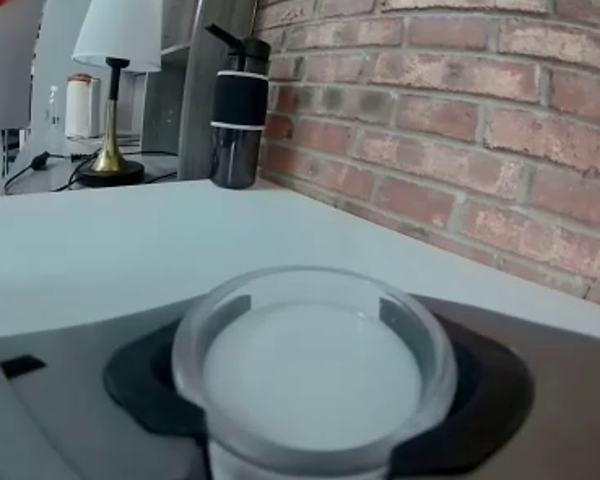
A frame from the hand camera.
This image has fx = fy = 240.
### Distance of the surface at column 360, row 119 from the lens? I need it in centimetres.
roughly 33.0 cm

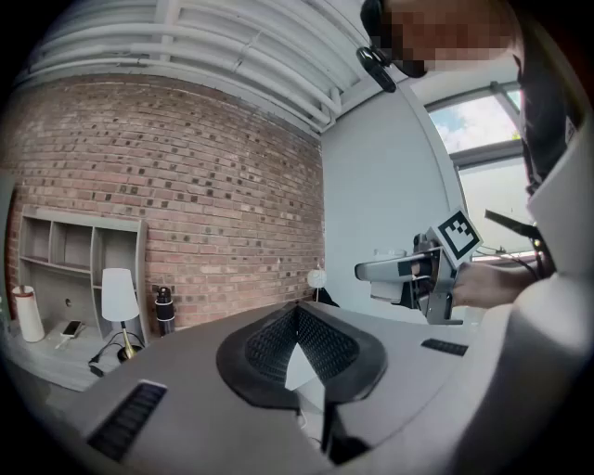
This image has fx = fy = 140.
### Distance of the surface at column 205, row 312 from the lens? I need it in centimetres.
roughly 69.2 cm

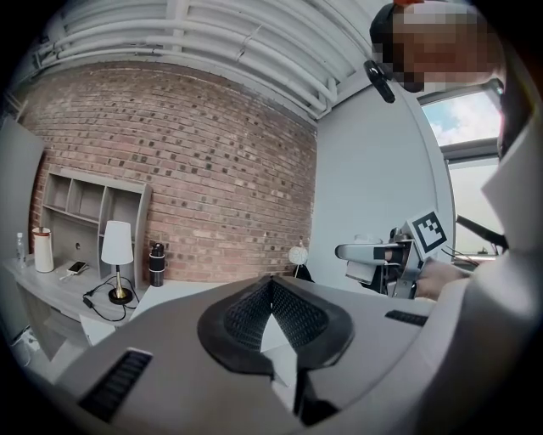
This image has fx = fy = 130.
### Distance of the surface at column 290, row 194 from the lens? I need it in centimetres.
roughly 118.5 cm

